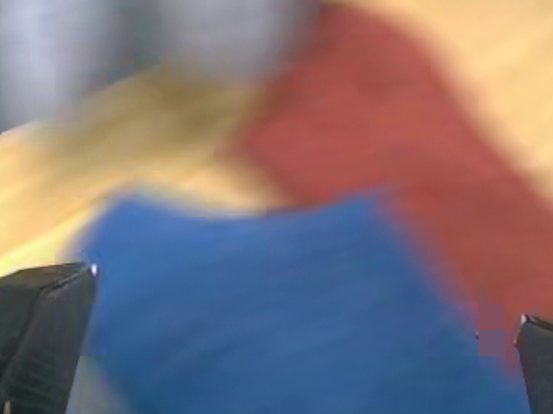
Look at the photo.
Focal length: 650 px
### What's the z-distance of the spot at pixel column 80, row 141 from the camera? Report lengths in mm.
Approx. 212 millimetres

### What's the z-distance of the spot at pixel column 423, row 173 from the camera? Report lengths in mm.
Approx. 230 millimetres

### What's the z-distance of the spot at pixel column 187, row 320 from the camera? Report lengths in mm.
Approx. 166 millimetres

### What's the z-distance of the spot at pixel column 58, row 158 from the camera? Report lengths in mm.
Approx. 206 millimetres

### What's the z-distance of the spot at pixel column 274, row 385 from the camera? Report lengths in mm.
Approx. 159 millimetres

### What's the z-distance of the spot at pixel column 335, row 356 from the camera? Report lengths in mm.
Approx. 168 millimetres

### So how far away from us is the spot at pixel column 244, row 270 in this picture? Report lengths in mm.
Approx. 177 millimetres

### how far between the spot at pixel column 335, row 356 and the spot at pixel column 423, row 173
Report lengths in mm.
Approx. 87 millimetres

